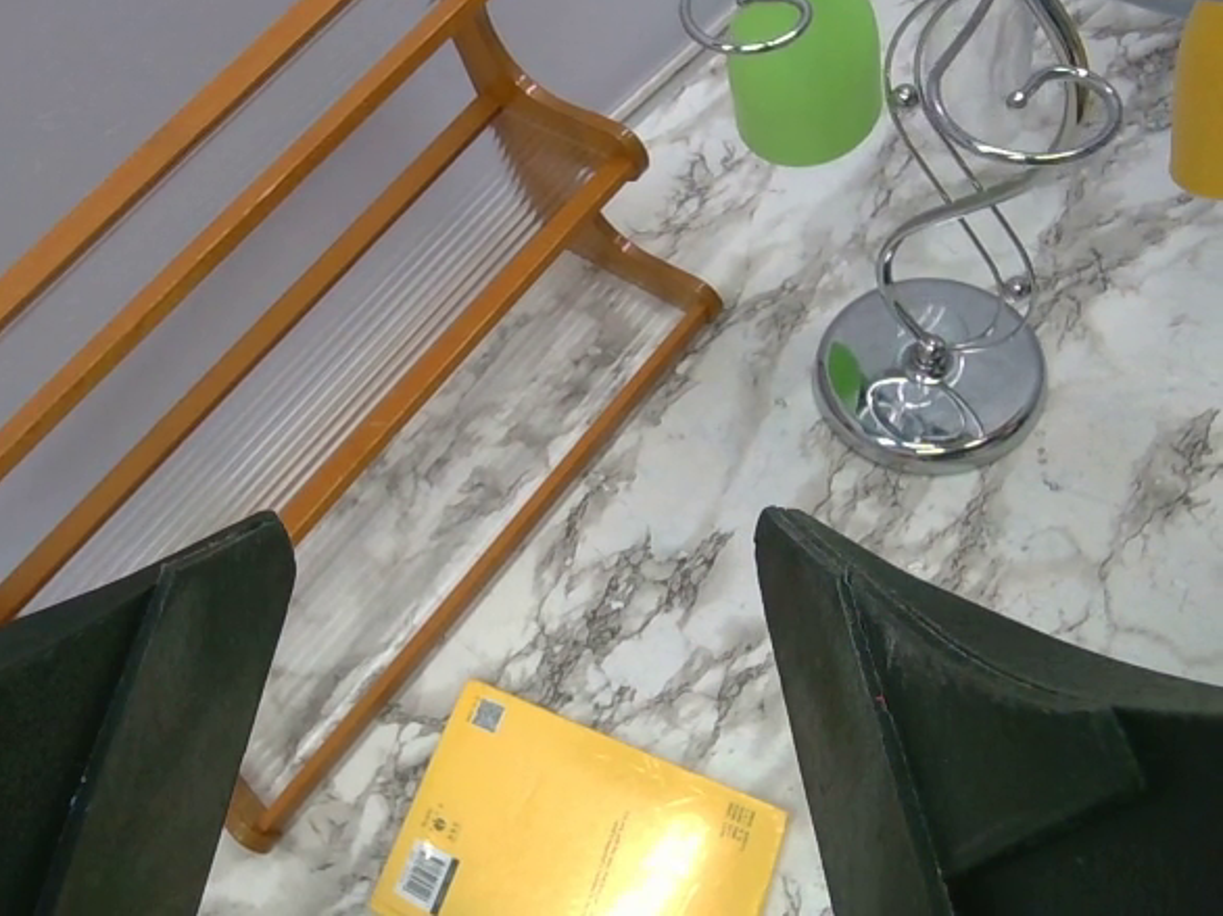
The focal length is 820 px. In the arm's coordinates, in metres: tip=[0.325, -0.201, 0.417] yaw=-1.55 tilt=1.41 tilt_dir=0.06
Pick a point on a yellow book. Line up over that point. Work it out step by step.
Yellow book: pixel (539, 816)
Where the gripper would land: (725, 784)
Error right in the picture ≈ -0.112 m
Error up in the picture ≈ -0.013 m
Picture right, in the arm's axes = (cos(yaw), sin(yaw)) = (cos(-1.55), sin(-1.55)) = (0.021, -1.000)
Picture up, in the arm's axes = (-sin(yaw), cos(yaw)) = (1.000, 0.021)
Move = error right × picture right + error up × picture up = -0.112 × (0.021, -1.000) + (-0.013) × (1.000, 0.021) = (-0.015, 0.112) m
Target = tip + move = (0.325, -0.201) + (-0.015, 0.112) = (0.310, -0.089) m
Length of the move = √((-0.015)² + 0.112²) = 0.113 m
Already lined up (within 0.02 m)? 0.113 ≥ 0.02, so no
